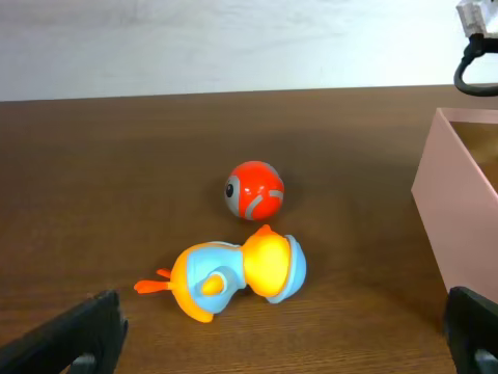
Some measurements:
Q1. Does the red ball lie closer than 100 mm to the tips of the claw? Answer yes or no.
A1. no

